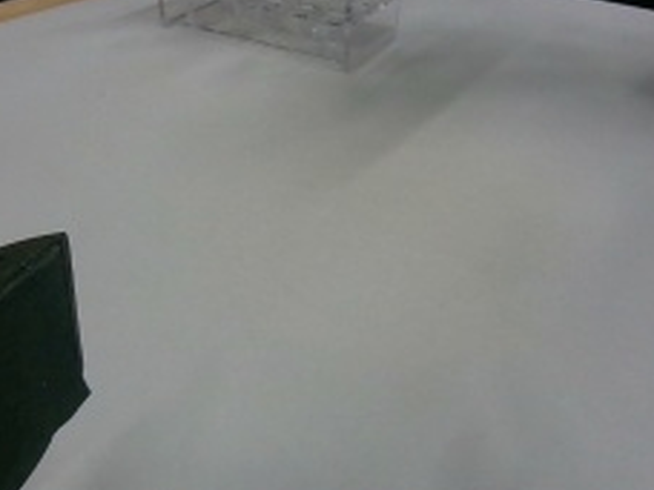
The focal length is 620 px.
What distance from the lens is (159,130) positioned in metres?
0.334

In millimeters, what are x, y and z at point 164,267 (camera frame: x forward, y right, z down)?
(248, -64, 9)

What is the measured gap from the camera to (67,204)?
278 millimetres

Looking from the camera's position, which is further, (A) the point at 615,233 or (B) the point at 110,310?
(A) the point at 615,233

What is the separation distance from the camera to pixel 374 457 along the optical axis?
0.185 m

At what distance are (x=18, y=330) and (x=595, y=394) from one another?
188mm

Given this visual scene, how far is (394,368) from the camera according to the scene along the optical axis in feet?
0.697

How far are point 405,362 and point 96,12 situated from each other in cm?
39.2

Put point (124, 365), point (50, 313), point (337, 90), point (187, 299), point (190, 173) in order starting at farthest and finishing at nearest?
1. point (337, 90)
2. point (190, 173)
3. point (187, 299)
4. point (124, 365)
5. point (50, 313)

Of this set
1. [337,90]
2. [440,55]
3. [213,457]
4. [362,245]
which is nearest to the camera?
[213,457]

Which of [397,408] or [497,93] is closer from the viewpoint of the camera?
[397,408]

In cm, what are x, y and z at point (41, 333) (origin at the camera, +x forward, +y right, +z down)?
(7.5, -3.5, 1.1)

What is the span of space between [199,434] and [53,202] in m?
0.145

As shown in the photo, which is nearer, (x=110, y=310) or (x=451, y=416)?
(x=451, y=416)

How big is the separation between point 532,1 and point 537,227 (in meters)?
0.346

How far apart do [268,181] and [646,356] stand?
176 millimetres

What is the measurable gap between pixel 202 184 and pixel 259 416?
0.444 feet

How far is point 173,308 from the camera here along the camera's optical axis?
0.758ft

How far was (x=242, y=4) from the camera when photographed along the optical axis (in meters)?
0.425

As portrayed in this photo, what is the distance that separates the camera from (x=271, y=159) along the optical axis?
12.48 inches

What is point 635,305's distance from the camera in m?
0.241

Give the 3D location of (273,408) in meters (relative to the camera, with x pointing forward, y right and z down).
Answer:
(0.198, -0.017, 0.052)

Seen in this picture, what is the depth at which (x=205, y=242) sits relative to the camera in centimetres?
26.2
